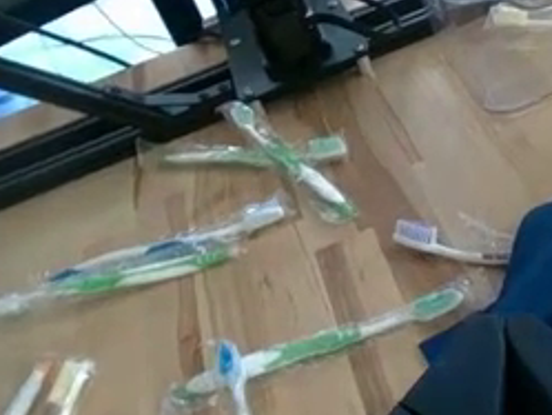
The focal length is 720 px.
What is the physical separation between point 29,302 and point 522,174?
37.6cm

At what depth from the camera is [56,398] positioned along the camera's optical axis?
49.6 centimetres

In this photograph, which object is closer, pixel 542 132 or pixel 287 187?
pixel 542 132

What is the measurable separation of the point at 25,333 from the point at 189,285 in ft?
0.41

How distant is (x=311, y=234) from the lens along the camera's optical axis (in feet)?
1.73

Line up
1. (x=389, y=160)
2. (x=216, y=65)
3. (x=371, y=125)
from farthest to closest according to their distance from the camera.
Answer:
(x=216, y=65) → (x=371, y=125) → (x=389, y=160)

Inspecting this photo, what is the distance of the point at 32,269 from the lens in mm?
624

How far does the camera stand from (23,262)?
63.7cm

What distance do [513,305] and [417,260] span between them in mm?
97

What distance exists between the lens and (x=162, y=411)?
457mm

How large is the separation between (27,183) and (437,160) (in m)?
0.38

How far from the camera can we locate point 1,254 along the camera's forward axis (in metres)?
0.66

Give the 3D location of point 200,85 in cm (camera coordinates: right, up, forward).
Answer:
(-6.7, 11.7, 72.9)

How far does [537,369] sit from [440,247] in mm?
386

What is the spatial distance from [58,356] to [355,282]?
0.21m

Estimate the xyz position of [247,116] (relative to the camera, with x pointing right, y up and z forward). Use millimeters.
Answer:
(-21, 79, 653)

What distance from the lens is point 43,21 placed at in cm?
99.6

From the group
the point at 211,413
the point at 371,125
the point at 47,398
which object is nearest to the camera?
the point at 211,413

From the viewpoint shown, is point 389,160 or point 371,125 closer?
point 389,160

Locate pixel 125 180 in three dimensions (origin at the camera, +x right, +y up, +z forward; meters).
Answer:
(-0.125, 0.023, 0.674)

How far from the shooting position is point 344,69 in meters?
0.67

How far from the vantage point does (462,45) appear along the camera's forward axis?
634mm

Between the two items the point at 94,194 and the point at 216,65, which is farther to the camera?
the point at 216,65
